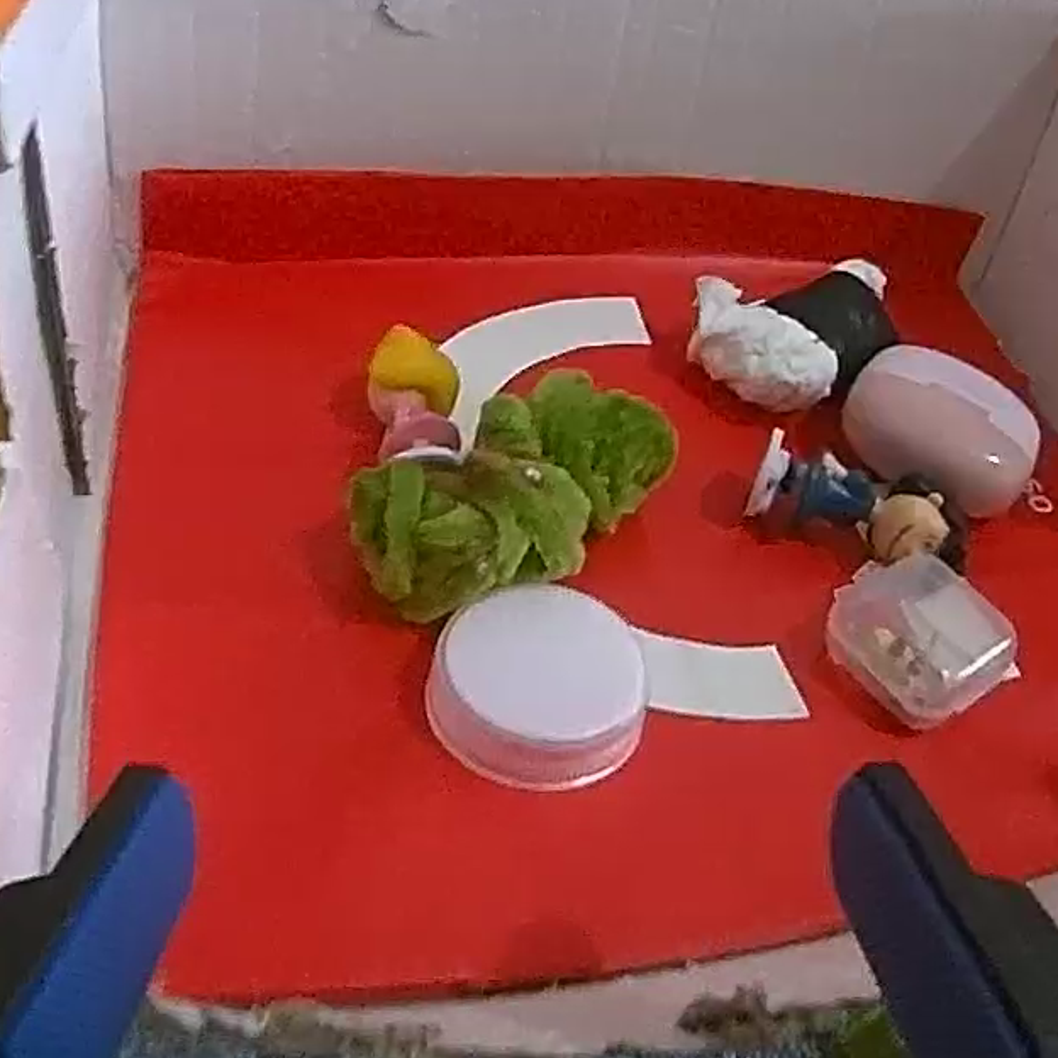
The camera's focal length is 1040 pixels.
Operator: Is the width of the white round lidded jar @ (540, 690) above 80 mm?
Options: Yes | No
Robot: No
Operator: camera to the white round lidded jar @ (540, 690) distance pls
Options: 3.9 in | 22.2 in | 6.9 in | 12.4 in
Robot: 6.9 in
